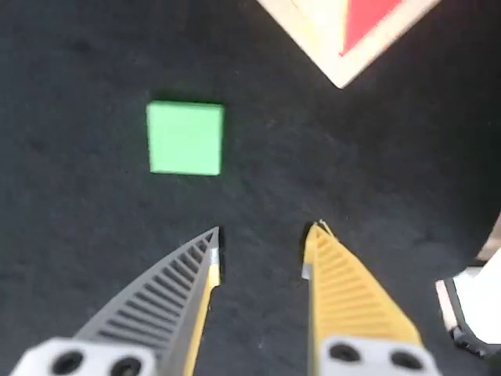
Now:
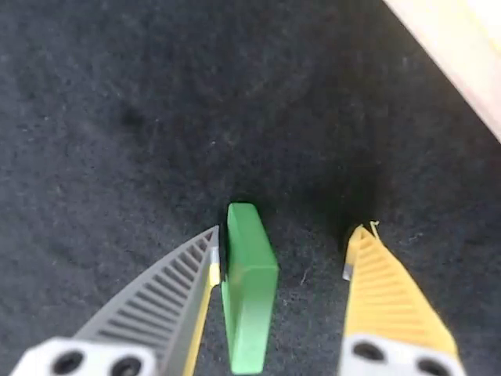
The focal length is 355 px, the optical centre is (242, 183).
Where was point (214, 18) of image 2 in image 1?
out of view
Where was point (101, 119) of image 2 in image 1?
[67, 54]
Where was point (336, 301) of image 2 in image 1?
[228, 171]
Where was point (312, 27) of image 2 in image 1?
out of view
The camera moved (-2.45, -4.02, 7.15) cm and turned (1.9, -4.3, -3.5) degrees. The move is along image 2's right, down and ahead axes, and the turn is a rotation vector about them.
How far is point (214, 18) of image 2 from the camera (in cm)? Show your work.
In image 1: out of view, so can't triangulate
Depth ≈ 8.9 cm
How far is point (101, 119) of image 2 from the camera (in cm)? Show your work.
In image 1: (67, 54)
Lens distortion: small
With the camera's turn undone = (67, 54) rotated by (-1.9, 4.3, 3.5) degrees = (108, 62)
Parallax in y = 62 − 119 = -57 px
Pixels from centre = 62 − 183 = -121 px
Depth = (focal length × move down − pixels from centre × move ahead) ÷ parallax = (355 × (-4.02) − (-121) × 7.15) ÷ (-57) = (-1427.1 − (-865.15)) ÷ (-57) = -561.95 ÷ (-57) = 9.9 cm
